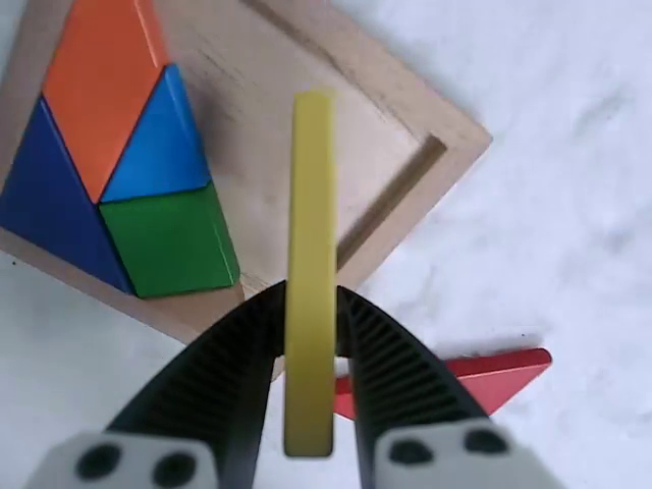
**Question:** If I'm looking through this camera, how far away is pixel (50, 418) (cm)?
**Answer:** 20.5 cm

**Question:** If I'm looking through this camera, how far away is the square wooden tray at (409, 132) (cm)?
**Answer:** 14.1 cm

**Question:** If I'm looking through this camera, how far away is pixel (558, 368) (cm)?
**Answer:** 18.5 cm

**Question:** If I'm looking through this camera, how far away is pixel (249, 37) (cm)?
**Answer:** 12.9 cm

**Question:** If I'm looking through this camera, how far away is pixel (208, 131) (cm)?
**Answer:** 14.3 cm

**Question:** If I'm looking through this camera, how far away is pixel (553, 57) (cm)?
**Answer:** 13.0 cm

